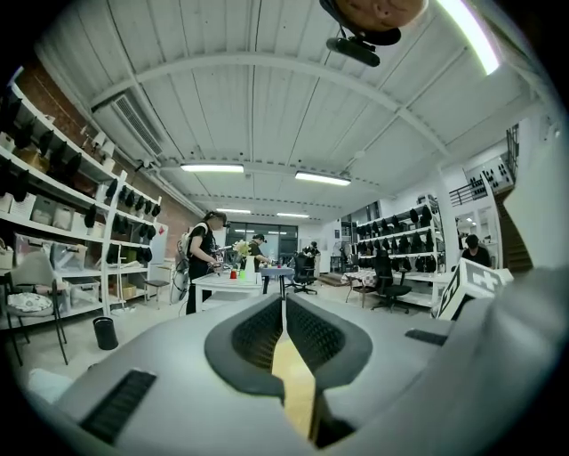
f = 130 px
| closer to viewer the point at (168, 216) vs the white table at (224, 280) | white table at (224, 280) |
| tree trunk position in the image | Tree trunk not found |
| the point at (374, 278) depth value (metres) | 2.2 |
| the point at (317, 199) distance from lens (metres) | 4.5 |
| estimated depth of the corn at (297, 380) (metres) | Not found |
